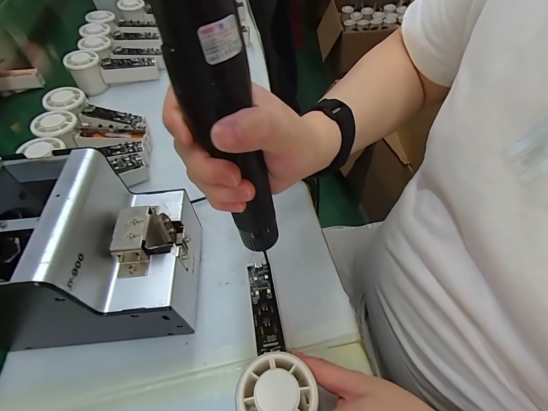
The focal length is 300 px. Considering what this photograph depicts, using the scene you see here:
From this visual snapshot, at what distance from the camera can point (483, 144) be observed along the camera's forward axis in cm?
20.7

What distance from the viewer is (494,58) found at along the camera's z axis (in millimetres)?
203

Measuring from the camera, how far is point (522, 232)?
0.19 meters

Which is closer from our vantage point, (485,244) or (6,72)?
(485,244)

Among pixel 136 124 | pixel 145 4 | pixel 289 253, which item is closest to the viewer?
pixel 289 253

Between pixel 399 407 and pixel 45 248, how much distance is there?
10.28 inches

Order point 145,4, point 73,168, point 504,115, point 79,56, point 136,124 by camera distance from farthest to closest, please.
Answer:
point 145,4 > point 79,56 > point 136,124 > point 73,168 > point 504,115

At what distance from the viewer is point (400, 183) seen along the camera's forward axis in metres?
0.89

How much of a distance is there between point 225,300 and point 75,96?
39.2cm

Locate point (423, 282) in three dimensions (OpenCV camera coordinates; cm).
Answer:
(12.8, 6.6, 25.7)

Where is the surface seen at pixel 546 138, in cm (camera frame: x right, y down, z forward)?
(15.6, -3.8, 17.1)

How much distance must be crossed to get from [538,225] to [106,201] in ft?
1.19

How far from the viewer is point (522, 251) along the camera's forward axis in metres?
0.19

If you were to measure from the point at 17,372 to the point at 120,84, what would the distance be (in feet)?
1.59

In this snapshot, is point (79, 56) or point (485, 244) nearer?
point (485, 244)

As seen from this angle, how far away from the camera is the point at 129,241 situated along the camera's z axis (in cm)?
24.6

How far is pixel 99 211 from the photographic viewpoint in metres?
0.26

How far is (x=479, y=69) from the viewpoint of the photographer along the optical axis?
21.5cm

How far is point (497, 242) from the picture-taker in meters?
0.20

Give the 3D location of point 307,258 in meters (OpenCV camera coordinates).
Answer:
(0.037, 0.059, 0.333)

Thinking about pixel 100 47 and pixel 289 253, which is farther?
pixel 100 47

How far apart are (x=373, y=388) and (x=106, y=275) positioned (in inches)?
8.98
